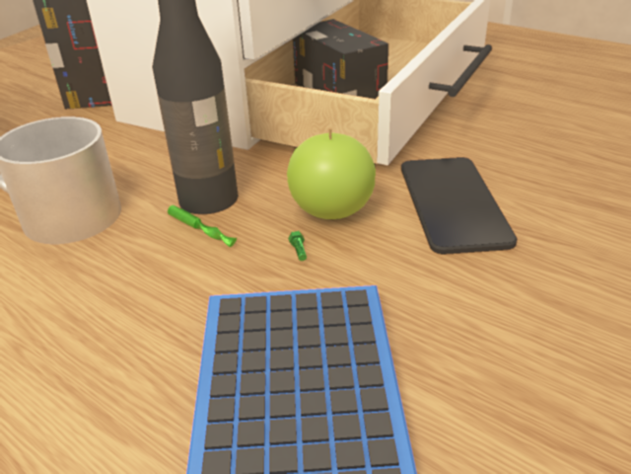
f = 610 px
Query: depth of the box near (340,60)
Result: 27.4 in
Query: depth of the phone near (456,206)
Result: 22.2 in
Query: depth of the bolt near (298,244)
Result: 20.6 in
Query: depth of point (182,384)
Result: 16.2 in
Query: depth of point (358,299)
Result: 17.8 in
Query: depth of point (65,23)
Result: 29.1 in
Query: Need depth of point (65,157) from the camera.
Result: 20.1 in
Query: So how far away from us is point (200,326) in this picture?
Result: 18.0 in
